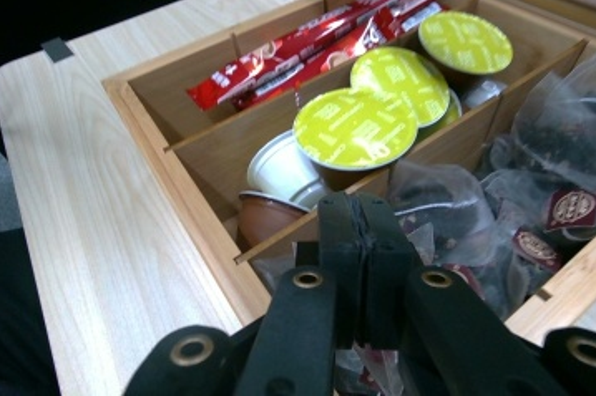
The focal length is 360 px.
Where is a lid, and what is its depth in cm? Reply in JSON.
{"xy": [464, 42], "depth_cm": 19.6}
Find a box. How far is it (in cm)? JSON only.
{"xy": [200, 144], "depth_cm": 16.8}
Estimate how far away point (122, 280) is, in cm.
20.8
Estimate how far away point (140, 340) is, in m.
0.187
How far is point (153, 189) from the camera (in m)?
0.248
